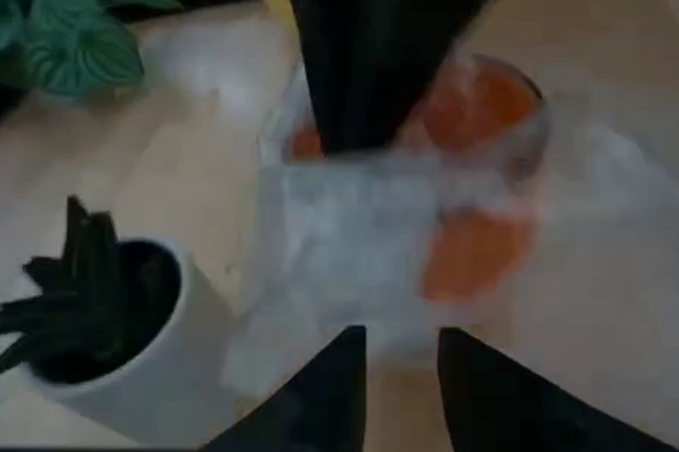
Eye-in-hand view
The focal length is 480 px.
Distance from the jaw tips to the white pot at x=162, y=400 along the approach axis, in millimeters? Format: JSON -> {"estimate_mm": 61}
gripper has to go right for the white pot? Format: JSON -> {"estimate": false}
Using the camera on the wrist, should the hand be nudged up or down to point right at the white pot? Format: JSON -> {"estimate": "down"}
